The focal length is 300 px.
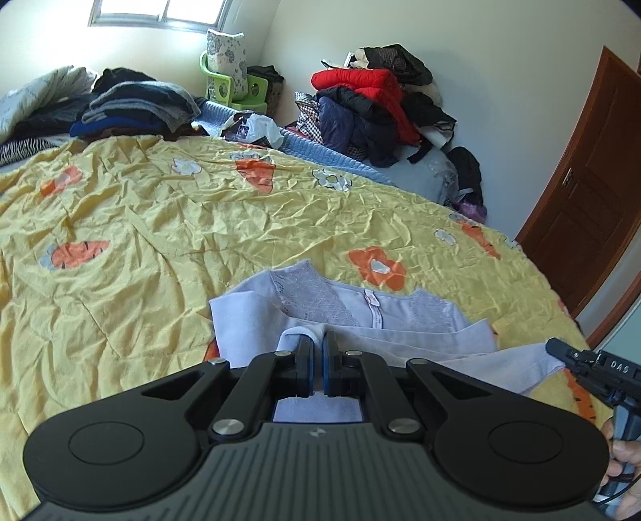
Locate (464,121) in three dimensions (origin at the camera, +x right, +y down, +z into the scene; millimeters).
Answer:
(1021, -1001, 1716)

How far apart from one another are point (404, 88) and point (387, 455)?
1831 millimetres

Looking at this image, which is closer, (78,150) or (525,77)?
(78,150)

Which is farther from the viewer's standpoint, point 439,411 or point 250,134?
point 250,134

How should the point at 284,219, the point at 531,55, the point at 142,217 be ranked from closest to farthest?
the point at 142,217
the point at 284,219
the point at 531,55

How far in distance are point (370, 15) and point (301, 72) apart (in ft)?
2.536

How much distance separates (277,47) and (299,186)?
2381 millimetres

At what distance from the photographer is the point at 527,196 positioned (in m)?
1.699

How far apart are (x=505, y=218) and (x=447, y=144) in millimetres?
680

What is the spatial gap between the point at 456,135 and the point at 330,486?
220.8cm

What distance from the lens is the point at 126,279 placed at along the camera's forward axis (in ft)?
0.891

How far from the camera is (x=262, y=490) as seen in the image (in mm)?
41

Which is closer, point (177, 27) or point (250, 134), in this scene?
point (250, 134)

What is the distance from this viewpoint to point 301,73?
6.999ft

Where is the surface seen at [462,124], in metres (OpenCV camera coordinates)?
(1.007, -0.982, 1.735)

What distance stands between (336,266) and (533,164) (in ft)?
6.615

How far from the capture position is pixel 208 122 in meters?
0.930

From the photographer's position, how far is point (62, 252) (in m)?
0.260

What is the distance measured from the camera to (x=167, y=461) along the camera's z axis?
0.045 meters

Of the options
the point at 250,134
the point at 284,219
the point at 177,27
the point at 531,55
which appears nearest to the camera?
the point at 284,219

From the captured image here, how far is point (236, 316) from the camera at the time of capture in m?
0.263

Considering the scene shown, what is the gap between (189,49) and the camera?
64.17 inches

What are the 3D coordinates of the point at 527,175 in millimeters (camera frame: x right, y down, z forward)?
(1468, -637, 1646)
